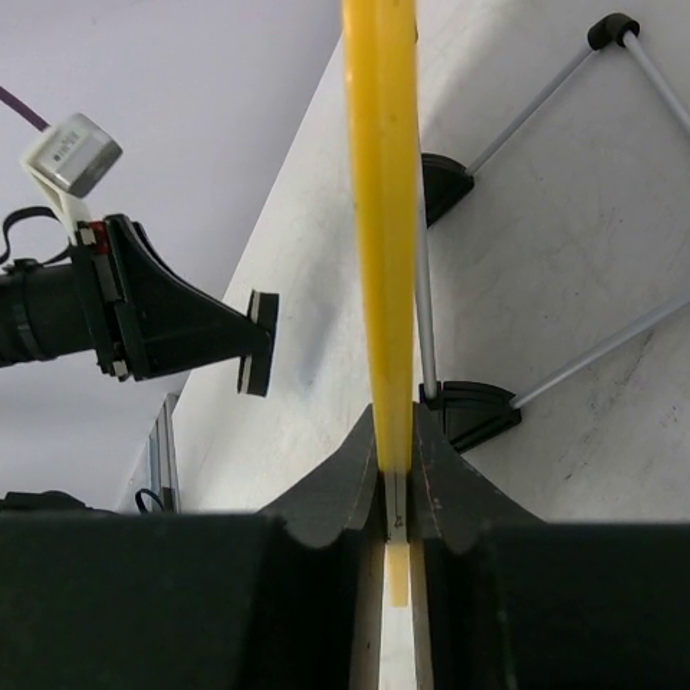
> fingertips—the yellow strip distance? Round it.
11 cm
